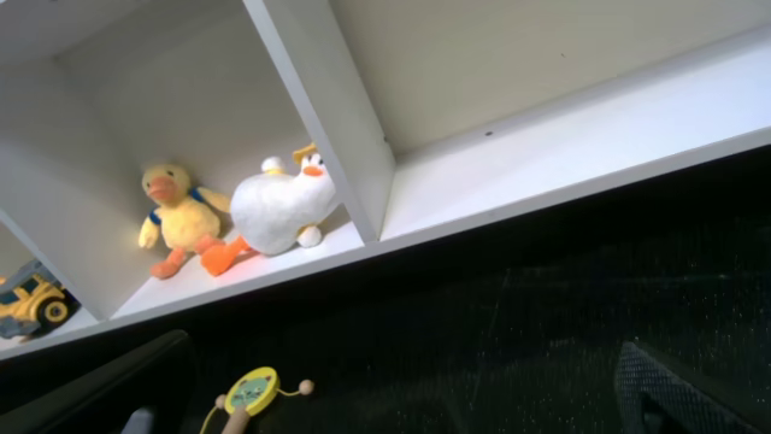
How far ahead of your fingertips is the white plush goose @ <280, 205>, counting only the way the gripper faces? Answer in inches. 9.4 inches along the approach axis.
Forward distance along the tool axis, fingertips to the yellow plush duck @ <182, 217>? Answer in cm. Something like 32.2 centimeters.
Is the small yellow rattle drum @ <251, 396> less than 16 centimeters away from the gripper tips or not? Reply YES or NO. NO
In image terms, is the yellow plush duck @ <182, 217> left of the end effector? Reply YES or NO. YES
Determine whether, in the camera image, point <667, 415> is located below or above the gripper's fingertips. Point <667, 415> appears below the gripper's fingertips in the camera image.
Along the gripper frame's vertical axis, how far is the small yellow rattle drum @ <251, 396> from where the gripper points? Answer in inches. It's 8.5 inches down in the gripper's frame.
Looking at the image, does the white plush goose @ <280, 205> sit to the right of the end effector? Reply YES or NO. NO
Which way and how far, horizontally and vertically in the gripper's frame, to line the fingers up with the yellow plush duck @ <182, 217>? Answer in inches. To center the yellow plush duck @ <182, 217> on the tool axis, the gripper moves 9.3 inches left and 5.2 inches down.
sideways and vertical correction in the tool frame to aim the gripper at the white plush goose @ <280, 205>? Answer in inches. The gripper should go 3.7 inches left and 3.0 inches down.
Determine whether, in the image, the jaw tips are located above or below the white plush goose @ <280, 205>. In the image, the jaw tips are below the white plush goose @ <280, 205>.
